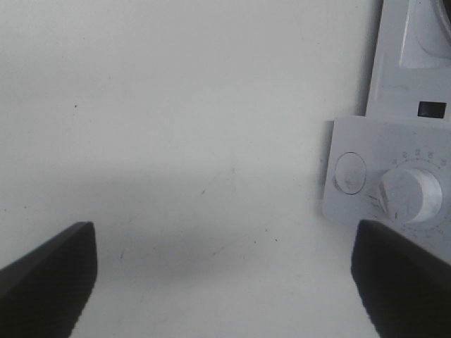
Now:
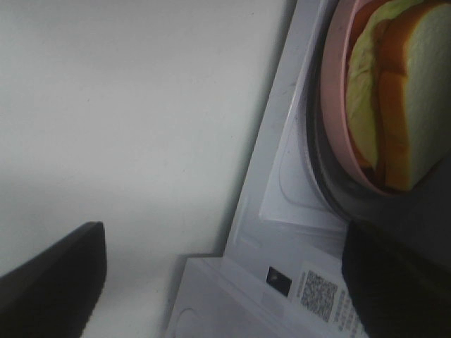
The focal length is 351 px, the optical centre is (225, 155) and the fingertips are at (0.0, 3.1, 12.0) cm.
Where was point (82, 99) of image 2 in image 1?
out of view
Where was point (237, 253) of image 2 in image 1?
[381, 106]
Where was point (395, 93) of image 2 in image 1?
out of view
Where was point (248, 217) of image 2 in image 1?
[387, 72]
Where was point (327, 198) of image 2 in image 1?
out of view
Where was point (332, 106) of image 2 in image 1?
out of view
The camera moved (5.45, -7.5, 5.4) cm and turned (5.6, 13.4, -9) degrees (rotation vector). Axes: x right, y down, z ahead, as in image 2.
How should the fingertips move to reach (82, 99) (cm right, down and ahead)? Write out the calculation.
Match in image 1: out of view, so can't triangulate
Estimated depth: about 23.5 cm
Right of the camera = (x - centre x) * depth / focal length = (82 - 225) * 23.5 / 351 = -9.6 cm
Down from the camera = (y - centre y) * depth / focal length = (99 - 155) * 23.5 / 351 = -3.7 cm
From the fingertips = (right, down, depth) - fingertips = (-9.6, -3.7, 23.5) - (0.0, 3.1, 12.0) = (-9.6, -6.8, 11.5) cm
Between the fingers? no
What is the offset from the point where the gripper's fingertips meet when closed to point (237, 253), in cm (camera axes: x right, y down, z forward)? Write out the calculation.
Match in image 1: (381, 106)
Lens distortion: small
Corrected for the turn = (381, 106) rotated by (-5.6, -13.4, 9) degrees = (293, 160)
Disparity in y = 160 - 253 = -93 px
Pixels from centre = 160 - 155 = 5 px
Depth = (focal length * move down - pixels from centre * move ahead) / disparity = (351 * (-7.5) - 5 * 5.4) / (-93) = (-2632.5 - 27) / (-93) = -2659.5 / (-93) = 28.6 cm
Right of the camera = (x - centre x) * depth / focal length = (237 - 225) * 28.6 / 351 = 1.0 cm
Down from the camera = (y - centre y) * depth / focal length = (253 - 155) * 28.6 / 351 = 8.0 cm
From the fingertips = (right, down, depth) - fingertips = (1.0, 8.0, 28.6) - (0.0, 3.1, 12.0) = (1.0, 4.9, 16.6) cm
Between the fingers? no
